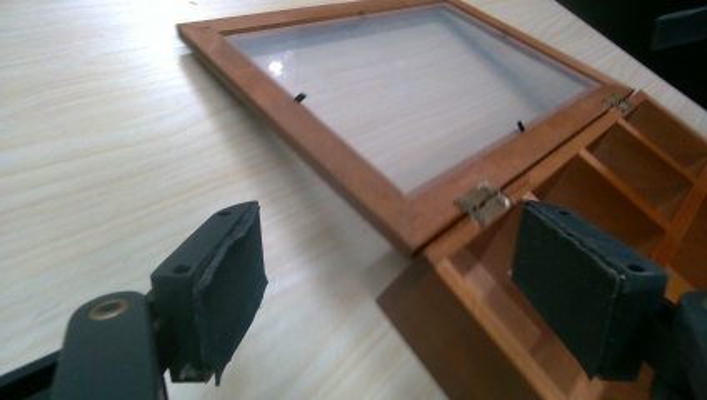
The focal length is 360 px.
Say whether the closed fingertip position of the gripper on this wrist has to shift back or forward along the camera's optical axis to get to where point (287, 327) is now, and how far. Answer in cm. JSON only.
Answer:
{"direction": "forward", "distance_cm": 3.8}

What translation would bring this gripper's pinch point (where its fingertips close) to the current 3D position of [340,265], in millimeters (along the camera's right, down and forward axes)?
(-16, 24, 60)

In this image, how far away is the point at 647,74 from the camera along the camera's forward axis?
17.54 inches

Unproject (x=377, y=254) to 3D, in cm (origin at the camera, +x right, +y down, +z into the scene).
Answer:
(1.2, 2.7, 18.3)

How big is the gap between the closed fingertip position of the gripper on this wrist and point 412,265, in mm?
31

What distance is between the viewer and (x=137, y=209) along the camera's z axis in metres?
0.160

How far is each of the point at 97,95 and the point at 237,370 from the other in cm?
15.8

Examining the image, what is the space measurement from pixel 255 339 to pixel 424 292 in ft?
0.229

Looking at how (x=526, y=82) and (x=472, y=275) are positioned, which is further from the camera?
(x=526, y=82)

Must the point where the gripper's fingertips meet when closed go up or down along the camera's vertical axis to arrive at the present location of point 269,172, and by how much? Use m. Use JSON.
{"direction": "up", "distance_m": 0.022}

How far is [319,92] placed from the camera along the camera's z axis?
240mm

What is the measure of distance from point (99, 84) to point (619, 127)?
1.023 ft

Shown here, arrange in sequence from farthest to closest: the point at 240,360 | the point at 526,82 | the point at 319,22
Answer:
the point at 526,82 > the point at 319,22 > the point at 240,360

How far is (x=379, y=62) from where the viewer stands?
0.280m

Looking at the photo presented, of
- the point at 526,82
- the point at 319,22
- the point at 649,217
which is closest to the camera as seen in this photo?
the point at 649,217

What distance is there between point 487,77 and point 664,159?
14.7 centimetres

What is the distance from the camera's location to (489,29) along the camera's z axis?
0.374 meters

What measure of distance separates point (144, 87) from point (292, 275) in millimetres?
136

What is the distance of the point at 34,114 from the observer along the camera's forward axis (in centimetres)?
17.1

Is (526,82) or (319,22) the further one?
(526,82)

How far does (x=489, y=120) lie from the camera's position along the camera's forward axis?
11.01 inches

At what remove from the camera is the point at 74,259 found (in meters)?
0.142

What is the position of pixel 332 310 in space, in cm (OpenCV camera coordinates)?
(-0.9, 4.9, 16.1)

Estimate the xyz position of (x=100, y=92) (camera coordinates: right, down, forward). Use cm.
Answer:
(-13.3, -5.7, 18.9)

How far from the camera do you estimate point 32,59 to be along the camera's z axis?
0.618ft

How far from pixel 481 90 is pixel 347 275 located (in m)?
0.211

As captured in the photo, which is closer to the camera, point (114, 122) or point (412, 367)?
point (412, 367)
